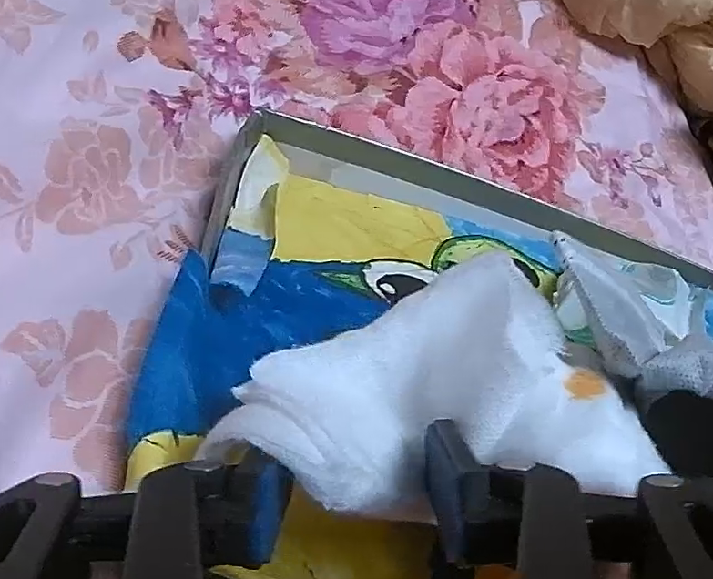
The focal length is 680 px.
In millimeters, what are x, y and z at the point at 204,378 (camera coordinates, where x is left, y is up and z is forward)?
(42, -25, 185)

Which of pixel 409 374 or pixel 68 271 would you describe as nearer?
pixel 409 374

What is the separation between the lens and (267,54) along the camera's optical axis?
36.4cm

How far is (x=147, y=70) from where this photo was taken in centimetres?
29.6

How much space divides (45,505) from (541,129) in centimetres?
41.9

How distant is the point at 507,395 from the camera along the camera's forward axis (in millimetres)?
139

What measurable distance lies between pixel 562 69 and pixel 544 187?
0.370ft

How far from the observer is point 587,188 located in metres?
0.443

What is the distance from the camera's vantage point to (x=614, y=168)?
0.461 metres

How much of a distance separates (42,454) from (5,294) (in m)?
0.046

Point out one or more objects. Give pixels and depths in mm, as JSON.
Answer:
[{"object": "soft white cloth", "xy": [443, 376], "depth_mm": 146}]

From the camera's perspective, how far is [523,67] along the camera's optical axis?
1.501 ft

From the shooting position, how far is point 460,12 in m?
0.446

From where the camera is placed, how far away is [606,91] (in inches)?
19.28

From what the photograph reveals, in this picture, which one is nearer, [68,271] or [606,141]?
[68,271]

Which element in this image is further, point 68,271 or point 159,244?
point 159,244

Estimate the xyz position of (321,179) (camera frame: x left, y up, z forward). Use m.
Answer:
(0.017, 0.054, 0.336)

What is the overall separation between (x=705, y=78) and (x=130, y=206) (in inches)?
19.00
